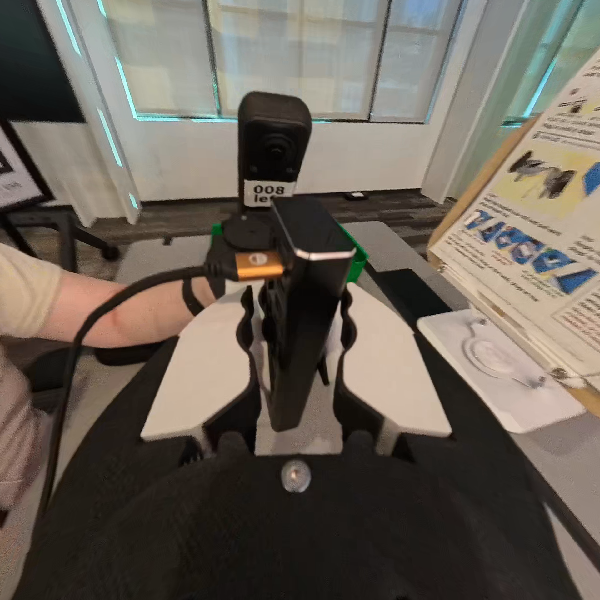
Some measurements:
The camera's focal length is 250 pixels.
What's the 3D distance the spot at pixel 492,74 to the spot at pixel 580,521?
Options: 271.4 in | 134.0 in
134.0 in
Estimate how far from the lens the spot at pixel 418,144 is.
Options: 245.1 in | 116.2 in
116.2 in
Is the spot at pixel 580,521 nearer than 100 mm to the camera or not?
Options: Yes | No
No
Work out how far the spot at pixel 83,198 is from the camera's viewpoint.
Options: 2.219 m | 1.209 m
2.219 m
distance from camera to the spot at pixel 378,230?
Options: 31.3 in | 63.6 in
31.3 in
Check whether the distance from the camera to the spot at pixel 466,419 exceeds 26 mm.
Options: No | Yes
Yes
